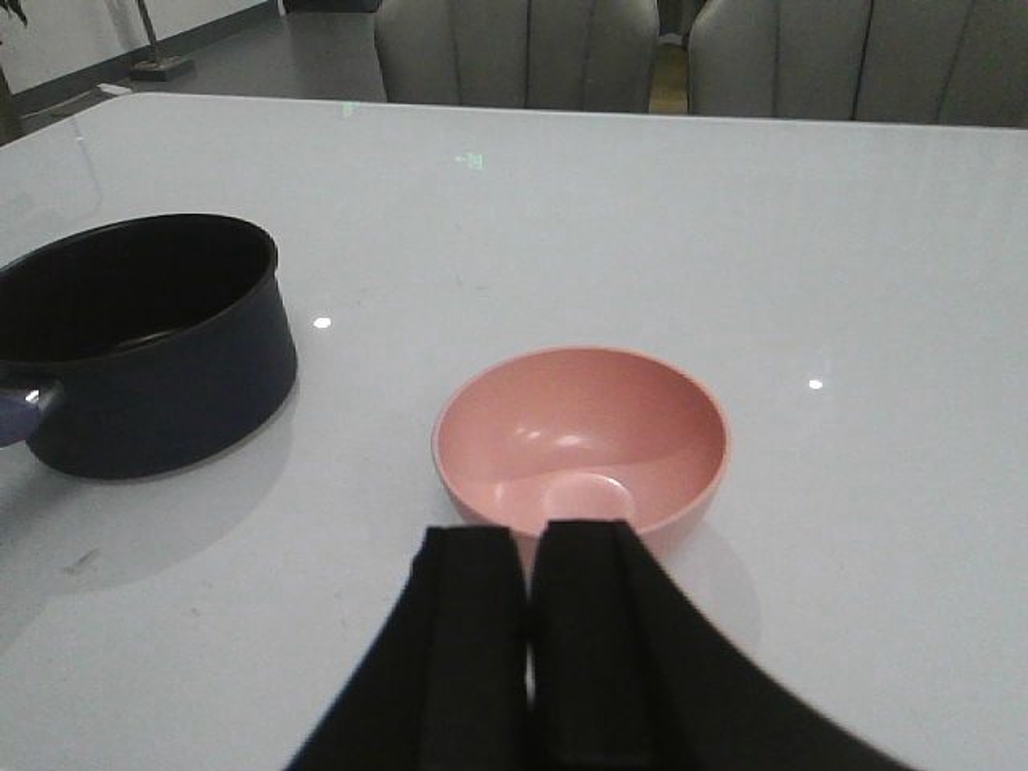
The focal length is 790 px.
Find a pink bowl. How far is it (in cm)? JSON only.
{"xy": [562, 432], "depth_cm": 41.4}
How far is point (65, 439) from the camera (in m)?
0.41
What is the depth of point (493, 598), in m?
0.09
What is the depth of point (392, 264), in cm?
62.6
